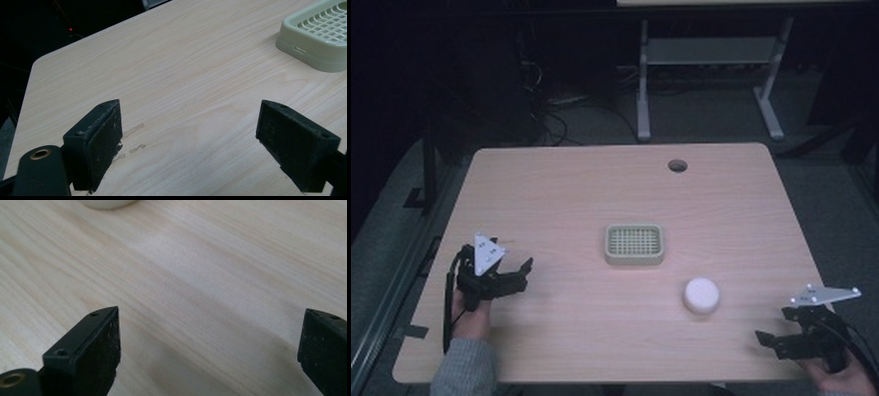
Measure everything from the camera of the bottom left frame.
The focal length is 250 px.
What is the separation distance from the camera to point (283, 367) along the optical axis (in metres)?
0.108

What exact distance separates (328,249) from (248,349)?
0.226 feet

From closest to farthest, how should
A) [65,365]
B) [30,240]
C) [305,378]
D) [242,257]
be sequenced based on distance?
[65,365] → [305,378] → [242,257] → [30,240]

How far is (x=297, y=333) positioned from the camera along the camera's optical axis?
0.113 meters

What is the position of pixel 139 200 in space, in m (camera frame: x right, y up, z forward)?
(-0.021, 0.061, 0.155)

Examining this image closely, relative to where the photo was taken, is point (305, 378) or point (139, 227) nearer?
point (305, 378)

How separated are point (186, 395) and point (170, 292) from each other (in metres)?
0.051

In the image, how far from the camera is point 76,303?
137mm

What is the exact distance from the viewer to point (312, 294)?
118 mm

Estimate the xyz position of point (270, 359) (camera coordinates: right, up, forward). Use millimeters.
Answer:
(45, -28, 110)

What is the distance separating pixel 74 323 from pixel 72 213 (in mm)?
75

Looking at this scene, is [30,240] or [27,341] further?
[30,240]

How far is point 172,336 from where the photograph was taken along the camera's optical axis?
12.2 cm

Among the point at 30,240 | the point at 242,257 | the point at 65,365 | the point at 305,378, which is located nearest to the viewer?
the point at 65,365

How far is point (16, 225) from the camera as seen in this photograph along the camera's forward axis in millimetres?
164

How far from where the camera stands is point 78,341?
7.0 centimetres

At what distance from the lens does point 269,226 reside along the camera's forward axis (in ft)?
0.441

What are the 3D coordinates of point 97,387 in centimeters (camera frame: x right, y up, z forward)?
(-2.3, -2.7, 7.4)

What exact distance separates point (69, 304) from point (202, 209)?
9.3 cm

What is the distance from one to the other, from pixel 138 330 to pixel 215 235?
68mm

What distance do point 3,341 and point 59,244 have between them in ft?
0.205

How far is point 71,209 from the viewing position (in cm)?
16.1

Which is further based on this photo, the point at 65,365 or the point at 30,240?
the point at 30,240
